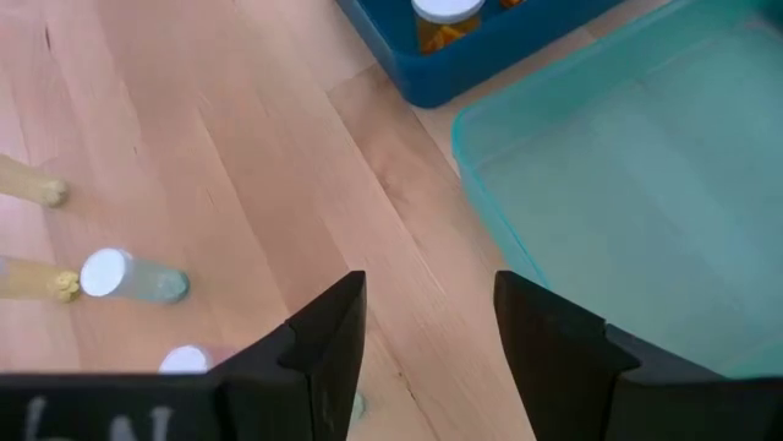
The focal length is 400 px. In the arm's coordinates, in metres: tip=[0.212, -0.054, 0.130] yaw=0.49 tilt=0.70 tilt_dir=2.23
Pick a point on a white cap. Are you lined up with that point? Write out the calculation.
White cap: at (189, 360)
Where the gripper would land if lowered straight down: (441, 326)
Error right in the image ≈ -0.117 m
Error up in the image ≈ -0.020 m
Image right, in the arm's axes = (cos(yaw), sin(yaw)) = (cos(0.49), sin(0.49)) = (0.882, 0.471)
Image up, in the arm's axes = (-sin(yaw), cos(yaw)) = (-0.471, 0.882)
Move = error right · image right + error up · image up = -0.117 · (0.882, 0.471) + (-0.020) · (-0.471, 0.882) = (-0.094, -0.073) m
Goal = tip + move = (0.212, -0.054) + (-0.094, -0.073) = (0.118, -0.127) m
Distance to move = √((-0.094)² + (-0.073)²) = 0.119 m
Lined up (within 0.02 m)? 0.119 ≥ 0.02, so no
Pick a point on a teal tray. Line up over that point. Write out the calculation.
Teal tray: at (618, 154)
Where the gripper would land if lowered straight down: (441, 326)
Error right in the image ≈ 0.117 m
Error up in the image ≈ 0.104 m
Image right, in the arm's axes = (cos(yaw), sin(yaw)) = (cos(0.49), sin(0.49)) = (0.882, 0.471)
Image up, in the arm's axes = (-sin(yaw), cos(yaw)) = (-0.471, 0.882)
Move = error right · image right + error up · image up = 0.117 · (0.882, 0.471) + 0.104 · (-0.471, 0.882) = (0.054, 0.147) m
Goal = tip + move = (0.212, -0.054) + (0.054, 0.147) = (0.266, 0.093) m
Distance to move = √(0.054² + 0.147²) = 0.157 m
Lined up before the move (within 0.02 m)? 0.157 ≥ 0.02, so no
